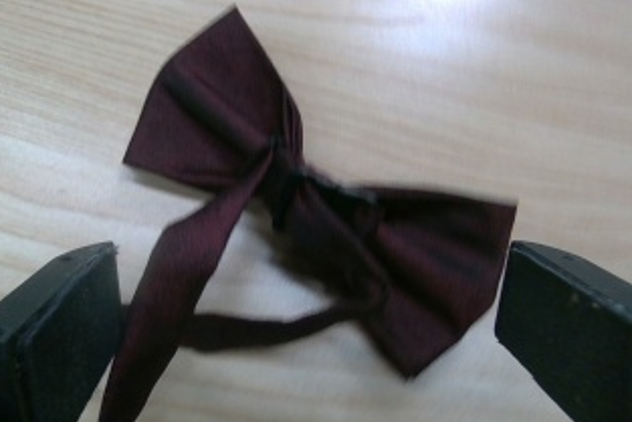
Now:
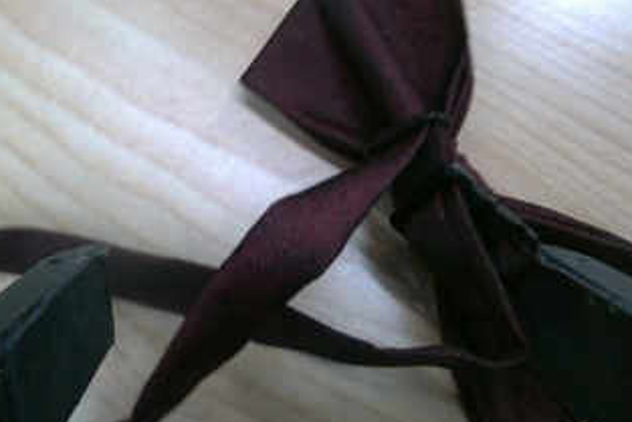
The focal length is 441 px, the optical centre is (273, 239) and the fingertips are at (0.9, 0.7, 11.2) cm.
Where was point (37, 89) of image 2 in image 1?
out of view
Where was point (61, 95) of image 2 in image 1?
out of view
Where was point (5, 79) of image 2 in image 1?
out of view
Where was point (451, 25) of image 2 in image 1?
[268, 76]
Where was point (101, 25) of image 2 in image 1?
out of view
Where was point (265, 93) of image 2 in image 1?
[147, 166]
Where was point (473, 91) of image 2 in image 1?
[305, 120]
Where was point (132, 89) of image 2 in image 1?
[24, 190]
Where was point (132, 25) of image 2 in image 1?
[12, 138]
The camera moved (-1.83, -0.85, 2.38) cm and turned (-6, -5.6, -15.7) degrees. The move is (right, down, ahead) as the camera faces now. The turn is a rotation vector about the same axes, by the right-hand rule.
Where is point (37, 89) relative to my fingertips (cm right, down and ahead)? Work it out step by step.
Match in image 1: out of view, so can't triangulate
Estimated depth ≈ 12.1 cm
Right of the camera ≈ -6.6 cm
Down from the camera ≈ -4.2 cm
From the fingertips = (right, down, depth) − fingertips = (-6.6, -4.2, 12.1) − (0.9, 0.7, 11.2) = (-7.5, -4.9, 0.9) cm
Is that point where the fingertips would close? no
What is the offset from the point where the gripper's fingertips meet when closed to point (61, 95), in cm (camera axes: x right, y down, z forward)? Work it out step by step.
Match in image 1: out of view, so can't triangulate
Estimated depth ≈ 12.1 cm
Right of the camera = (x − centre x) × depth ÷ focal length = (61 − 273) × 12.1 ÷ 441 = -5.8 cm
Down from the camera = (y − centre y) × depth ÷ focal length = (95 − 239) × 12.1 ÷ 441 = -4.0 cm
From the fingertips = (right, down, depth) − fingertips = (-5.8, -4.0, 12.1) − (0.9, 0.7, 11.2) = (-6.7, -4.7, 0.9) cm
Is that point where the fingertips would close? no
